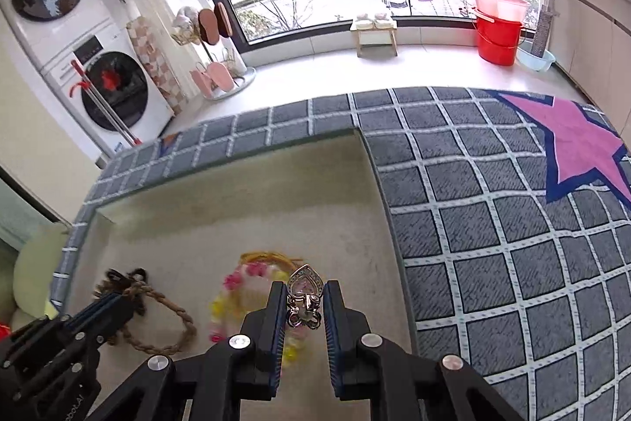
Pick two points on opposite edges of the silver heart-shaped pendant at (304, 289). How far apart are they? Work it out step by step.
True size ~ 3.1 cm
Opposite edges: (302, 326), (306, 264)
Size in the image = sqrt((306 - 302)**2 + (326 - 264)**2) = 62 px
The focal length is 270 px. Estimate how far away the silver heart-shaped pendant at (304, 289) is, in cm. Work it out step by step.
Distance = focal length * true size / size in the image = 270 * 3.1 / 62 = 13.5 cm
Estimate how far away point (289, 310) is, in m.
0.124
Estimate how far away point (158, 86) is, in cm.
142.0
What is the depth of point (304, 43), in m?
1.517
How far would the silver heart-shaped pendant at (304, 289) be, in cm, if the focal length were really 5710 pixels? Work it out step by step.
Distance = focal length * true size / size in the image = 5710 * 3.1 / 62 = 285.5 cm
